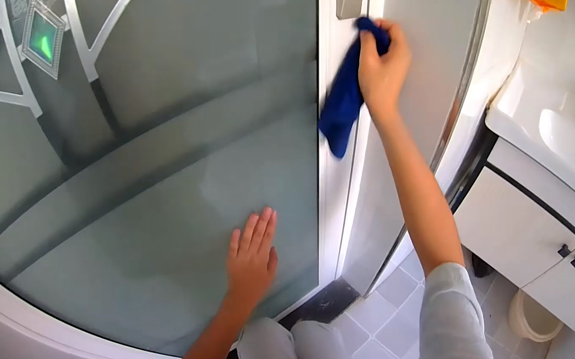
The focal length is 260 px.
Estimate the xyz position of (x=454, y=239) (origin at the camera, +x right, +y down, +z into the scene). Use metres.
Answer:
(0.203, 0.080, 0.267)

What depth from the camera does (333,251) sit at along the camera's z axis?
695 millimetres

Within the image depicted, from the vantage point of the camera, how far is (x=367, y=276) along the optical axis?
0.870 metres

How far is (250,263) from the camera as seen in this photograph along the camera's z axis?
38.7 centimetres

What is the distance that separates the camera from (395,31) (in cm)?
24.5

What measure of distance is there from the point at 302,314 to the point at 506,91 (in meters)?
0.951

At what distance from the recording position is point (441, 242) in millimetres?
265

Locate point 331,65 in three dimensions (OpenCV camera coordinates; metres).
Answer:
(0.050, -0.135, 0.282)

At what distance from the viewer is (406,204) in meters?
0.293

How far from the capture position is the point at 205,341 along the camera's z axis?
1.116 feet

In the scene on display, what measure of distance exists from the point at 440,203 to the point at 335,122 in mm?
162

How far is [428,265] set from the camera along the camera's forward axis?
28.1cm

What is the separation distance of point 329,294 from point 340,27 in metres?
0.882

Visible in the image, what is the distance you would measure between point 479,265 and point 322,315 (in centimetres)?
67.3

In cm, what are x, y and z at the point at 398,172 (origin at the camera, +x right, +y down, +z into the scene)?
(13.1, -0.7, 28.8)

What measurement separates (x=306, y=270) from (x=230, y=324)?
14.15 inches

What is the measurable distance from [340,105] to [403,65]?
88 mm

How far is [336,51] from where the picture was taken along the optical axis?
27.2cm
